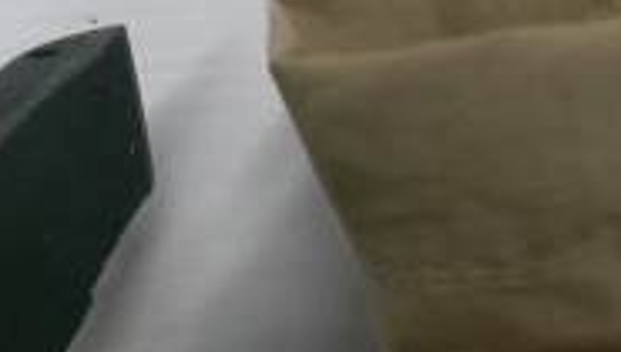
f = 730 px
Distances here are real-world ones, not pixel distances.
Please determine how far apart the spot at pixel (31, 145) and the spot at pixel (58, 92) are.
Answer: approx. 0.7 cm
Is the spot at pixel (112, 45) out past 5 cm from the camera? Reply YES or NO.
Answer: YES
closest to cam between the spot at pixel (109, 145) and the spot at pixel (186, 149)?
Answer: the spot at pixel (109, 145)
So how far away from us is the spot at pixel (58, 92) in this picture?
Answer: approx. 7.9 cm
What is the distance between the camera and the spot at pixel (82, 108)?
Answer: approx. 8.3 cm
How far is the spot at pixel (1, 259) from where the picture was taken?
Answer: approx. 7.4 cm
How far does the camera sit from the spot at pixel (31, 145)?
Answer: approx. 7.6 cm
